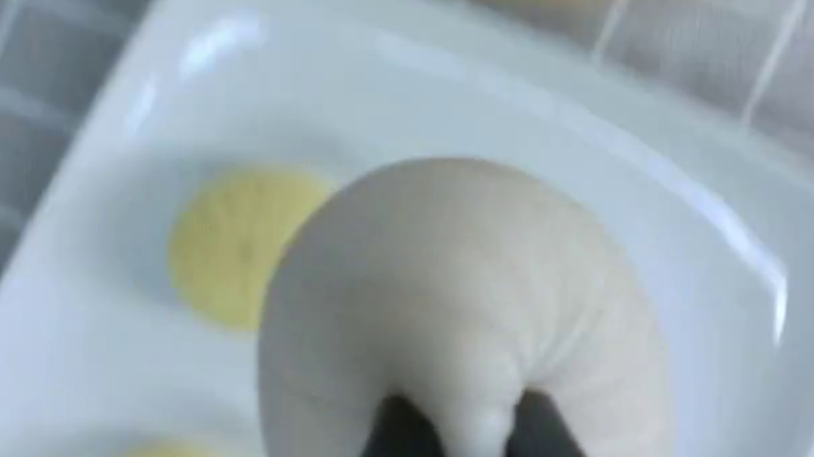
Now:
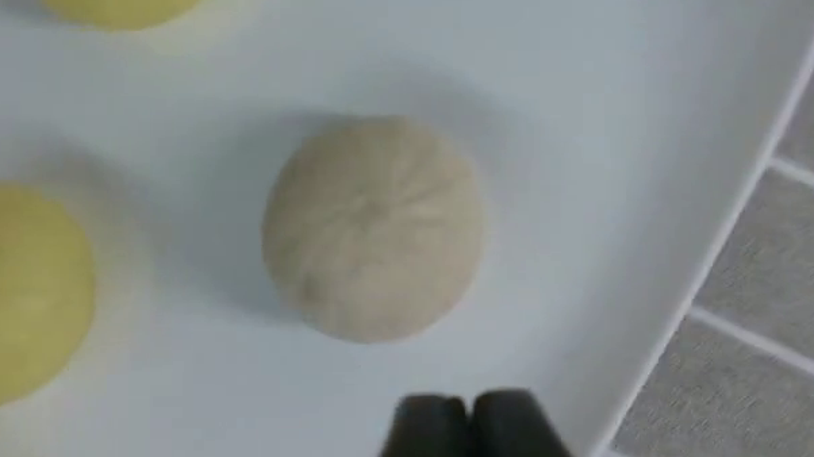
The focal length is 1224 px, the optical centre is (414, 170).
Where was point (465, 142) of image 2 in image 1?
hidden
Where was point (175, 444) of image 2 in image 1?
out of view
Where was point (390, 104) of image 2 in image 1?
hidden
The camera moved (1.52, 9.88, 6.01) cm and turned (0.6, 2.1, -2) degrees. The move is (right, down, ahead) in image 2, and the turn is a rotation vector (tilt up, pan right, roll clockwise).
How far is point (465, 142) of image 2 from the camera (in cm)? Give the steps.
In image 1: hidden, so can't triangulate
Estimated depth ≈ 31.2 cm
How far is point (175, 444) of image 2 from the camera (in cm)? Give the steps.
In image 1: out of view, so can't triangulate
Estimated depth ≈ 32.4 cm
